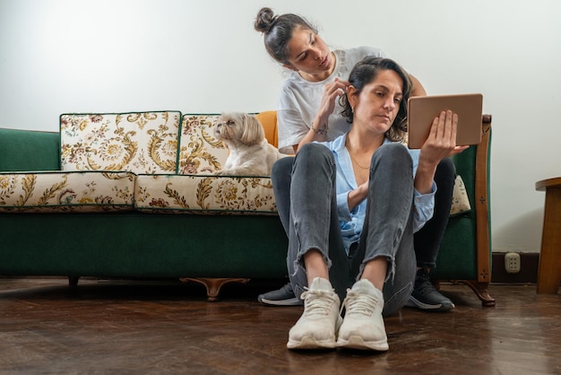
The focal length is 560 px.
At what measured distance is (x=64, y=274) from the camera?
1.97 m

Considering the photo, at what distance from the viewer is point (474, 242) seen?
5.99ft

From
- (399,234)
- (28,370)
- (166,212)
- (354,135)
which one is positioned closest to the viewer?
(28,370)

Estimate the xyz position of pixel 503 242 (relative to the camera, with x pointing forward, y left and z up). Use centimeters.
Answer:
(264, -106, -26)

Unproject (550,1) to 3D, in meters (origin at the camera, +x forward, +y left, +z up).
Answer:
(2.67, -1.30, 0.89)

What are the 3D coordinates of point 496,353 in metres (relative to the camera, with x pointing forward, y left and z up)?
(1.05, -0.41, -0.31)

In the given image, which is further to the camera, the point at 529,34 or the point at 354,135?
the point at 529,34

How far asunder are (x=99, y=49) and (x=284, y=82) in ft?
5.47

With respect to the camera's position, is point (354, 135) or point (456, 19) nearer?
point (354, 135)

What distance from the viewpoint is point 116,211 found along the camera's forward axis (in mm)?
1944

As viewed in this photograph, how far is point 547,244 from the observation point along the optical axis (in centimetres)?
230

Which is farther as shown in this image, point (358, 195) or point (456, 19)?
point (456, 19)

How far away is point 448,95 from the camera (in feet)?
4.14

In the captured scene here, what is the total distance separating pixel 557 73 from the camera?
8.71 ft

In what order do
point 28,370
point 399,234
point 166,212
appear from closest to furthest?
1. point 28,370
2. point 399,234
3. point 166,212

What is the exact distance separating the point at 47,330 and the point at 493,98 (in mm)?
2242

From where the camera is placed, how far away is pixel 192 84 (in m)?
3.01

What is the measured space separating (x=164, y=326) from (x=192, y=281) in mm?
583

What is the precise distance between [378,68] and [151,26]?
1.93 meters

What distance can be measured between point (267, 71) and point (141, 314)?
171 centimetres

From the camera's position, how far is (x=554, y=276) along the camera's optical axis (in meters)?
2.27

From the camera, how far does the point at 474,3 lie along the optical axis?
2742 mm

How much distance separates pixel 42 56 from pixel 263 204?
2022mm
